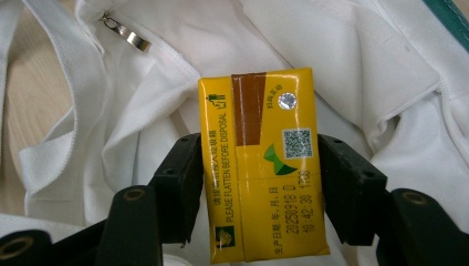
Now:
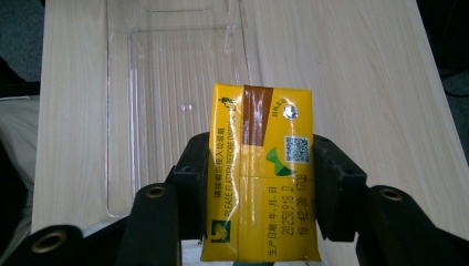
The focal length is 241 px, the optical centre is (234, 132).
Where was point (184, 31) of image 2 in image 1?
out of view
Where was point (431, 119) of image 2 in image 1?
out of view
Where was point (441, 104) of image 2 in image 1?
out of view
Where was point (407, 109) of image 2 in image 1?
out of view
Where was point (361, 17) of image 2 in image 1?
out of view
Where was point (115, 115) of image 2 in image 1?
out of view
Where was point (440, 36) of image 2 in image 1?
out of view
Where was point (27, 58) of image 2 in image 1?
out of view
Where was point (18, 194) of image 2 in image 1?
out of view
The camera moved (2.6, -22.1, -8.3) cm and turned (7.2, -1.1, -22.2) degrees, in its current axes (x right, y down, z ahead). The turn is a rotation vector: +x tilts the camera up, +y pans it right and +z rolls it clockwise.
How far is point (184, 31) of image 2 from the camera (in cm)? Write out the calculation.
Match in image 1: out of view, so can't triangulate
Depth by eye ≈ 36.2 cm
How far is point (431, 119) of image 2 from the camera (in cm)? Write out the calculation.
Match in image 1: out of view, so can't triangulate
Depth by eye ≈ 37.6 cm
